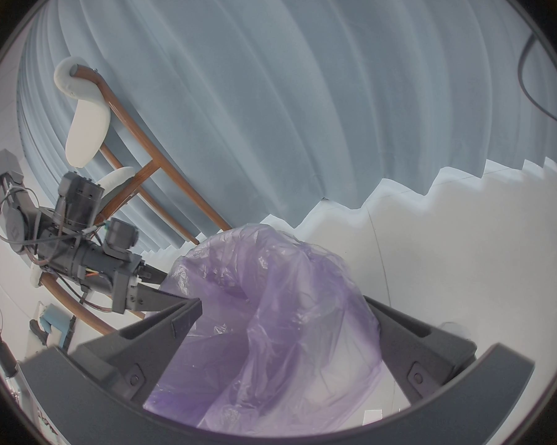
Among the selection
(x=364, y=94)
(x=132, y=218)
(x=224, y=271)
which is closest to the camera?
(x=224, y=271)

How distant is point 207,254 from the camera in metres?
0.202

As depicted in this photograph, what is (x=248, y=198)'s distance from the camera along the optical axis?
0.506 meters

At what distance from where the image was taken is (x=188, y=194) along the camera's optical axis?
0.371 meters

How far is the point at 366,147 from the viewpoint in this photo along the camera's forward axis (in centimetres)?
32.5

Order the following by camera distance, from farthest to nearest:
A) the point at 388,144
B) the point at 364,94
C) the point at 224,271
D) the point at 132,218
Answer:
the point at 132,218
the point at 388,144
the point at 364,94
the point at 224,271

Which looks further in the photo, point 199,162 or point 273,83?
point 199,162

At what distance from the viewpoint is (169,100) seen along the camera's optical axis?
0.935 ft

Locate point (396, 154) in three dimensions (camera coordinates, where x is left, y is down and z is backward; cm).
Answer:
(-30.4, -17.4, -33.4)

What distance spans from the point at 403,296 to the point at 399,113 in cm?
37.6

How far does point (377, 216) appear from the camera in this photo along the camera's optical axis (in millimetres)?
388

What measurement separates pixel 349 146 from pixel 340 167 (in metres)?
0.061

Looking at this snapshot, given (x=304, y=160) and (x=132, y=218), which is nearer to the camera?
(x=304, y=160)

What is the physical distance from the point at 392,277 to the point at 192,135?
0.572 meters

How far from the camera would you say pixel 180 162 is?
35.5cm

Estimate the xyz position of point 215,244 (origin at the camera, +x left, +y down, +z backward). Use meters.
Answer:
(0.083, 0.028, -0.201)

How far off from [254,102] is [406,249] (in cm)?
44.5

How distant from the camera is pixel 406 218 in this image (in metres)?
0.338

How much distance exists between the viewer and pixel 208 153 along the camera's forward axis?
390mm

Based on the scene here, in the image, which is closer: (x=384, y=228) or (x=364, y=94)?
(x=364, y=94)

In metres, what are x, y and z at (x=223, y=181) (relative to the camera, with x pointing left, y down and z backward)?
(0.160, -0.119, -0.442)

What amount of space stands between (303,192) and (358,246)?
0.193 metres

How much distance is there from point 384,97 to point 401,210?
0.278 m
